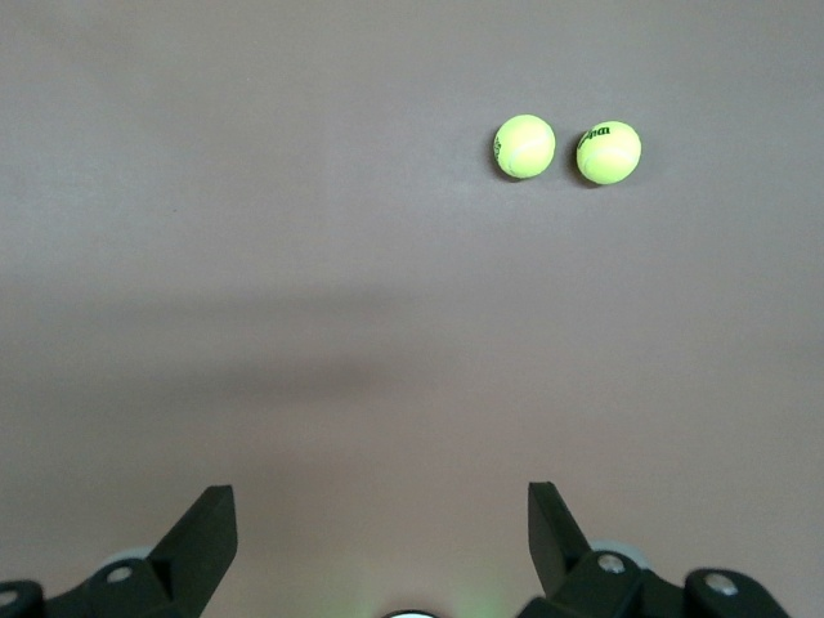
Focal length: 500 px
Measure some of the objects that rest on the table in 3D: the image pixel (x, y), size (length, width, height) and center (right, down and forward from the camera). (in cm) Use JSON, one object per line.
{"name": "yellow tennis ball", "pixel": [609, 152], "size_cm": [6.5, 6.0, 6.1], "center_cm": [21.6, -17.3, 56.3]}

